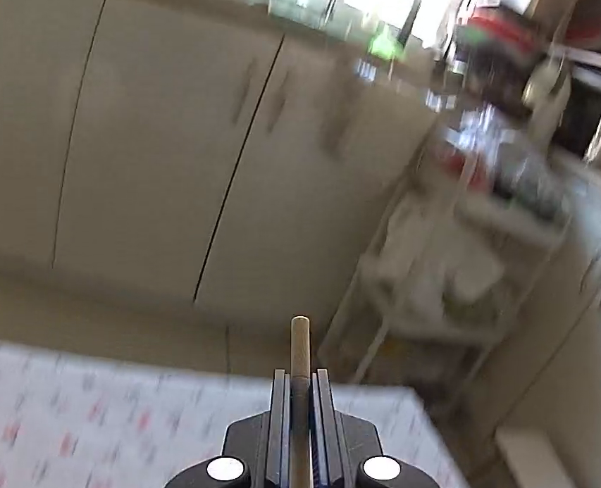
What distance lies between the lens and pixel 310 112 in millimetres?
883

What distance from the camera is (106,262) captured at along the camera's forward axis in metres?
0.98

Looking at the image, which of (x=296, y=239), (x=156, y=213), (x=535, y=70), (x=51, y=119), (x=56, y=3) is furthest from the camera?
(x=535, y=70)

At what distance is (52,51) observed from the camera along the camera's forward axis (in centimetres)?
72.7

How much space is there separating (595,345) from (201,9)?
1069mm

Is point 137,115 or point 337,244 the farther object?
point 337,244

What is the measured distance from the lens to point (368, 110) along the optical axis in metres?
0.77

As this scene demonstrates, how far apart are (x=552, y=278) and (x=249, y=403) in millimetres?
844

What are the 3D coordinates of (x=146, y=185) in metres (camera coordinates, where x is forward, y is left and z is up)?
(0.905, 0.336, 0.131)

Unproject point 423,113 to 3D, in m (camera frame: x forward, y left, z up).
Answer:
(0.782, -0.235, 0.251)

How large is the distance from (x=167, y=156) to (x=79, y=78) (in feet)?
0.85

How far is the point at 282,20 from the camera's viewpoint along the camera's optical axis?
78.7 centimetres

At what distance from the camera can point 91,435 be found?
0.940ft

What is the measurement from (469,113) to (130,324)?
93.9 cm

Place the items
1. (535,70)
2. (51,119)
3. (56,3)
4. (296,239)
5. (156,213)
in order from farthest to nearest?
(535,70) → (296,239) → (156,213) → (51,119) → (56,3)

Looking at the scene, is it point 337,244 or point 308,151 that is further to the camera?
point 337,244

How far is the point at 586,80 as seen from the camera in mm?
1064

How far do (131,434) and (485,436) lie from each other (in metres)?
0.98

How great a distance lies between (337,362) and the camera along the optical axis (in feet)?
3.41

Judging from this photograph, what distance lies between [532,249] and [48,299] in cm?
117.3

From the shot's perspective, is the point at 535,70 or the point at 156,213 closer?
the point at 156,213

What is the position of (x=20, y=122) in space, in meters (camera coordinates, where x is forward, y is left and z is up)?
(0.779, 0.605, 0.275)

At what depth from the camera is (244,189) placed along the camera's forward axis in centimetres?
94.4
